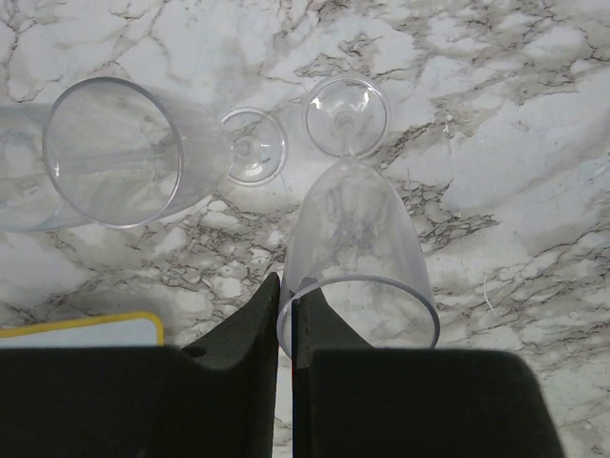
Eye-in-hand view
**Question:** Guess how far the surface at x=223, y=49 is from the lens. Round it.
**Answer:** about 0.32 m

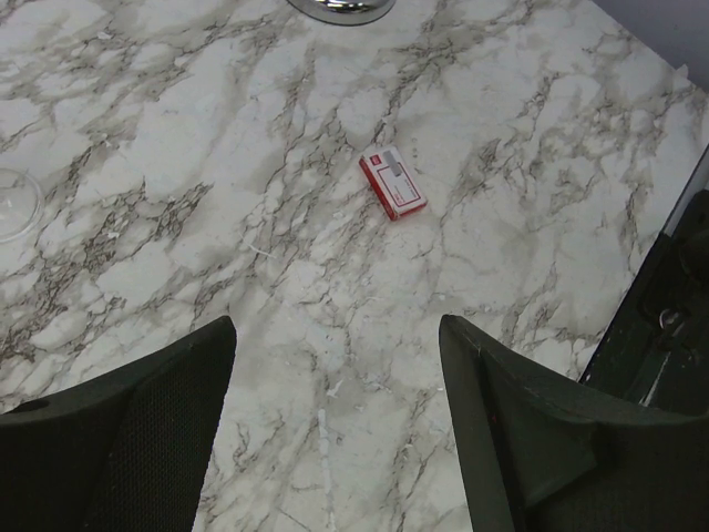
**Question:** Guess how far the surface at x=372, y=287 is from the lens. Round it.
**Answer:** about 0.39 m

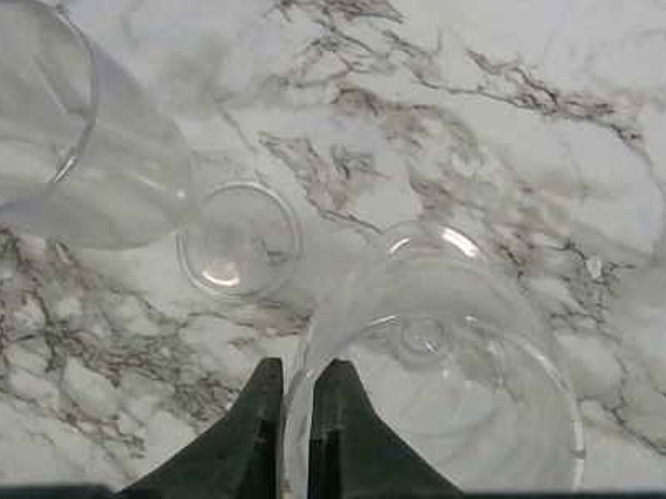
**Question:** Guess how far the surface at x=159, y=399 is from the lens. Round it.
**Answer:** about 0.35 m

